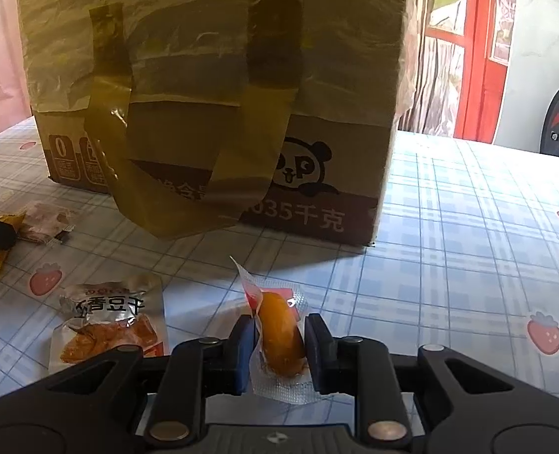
What distance separates the surface at (x=553, y=359) from the camera? I need it in centimeters. Answer: 14.4
Estimate the true distance between the yellow plastic bag @ (x=221, y=67) and the orange snack @ (x=278, y=340). I need it in centimeters. Answer: 14.1
Tell me the distance between the surface at (x=364, y=416) and the surface at (x=374, y=322). I need it in centimeters. Answer: 12.1
What's nearer the camera in this picture, the yellow plastic bag @ (x=221, y=67) or the surface at (x=364, y=416)? Answer: surface at (x=364, y=416)
distance camera the orange snack @ (x=278, y=340)
I need it in centimeters. Answer: 12.9
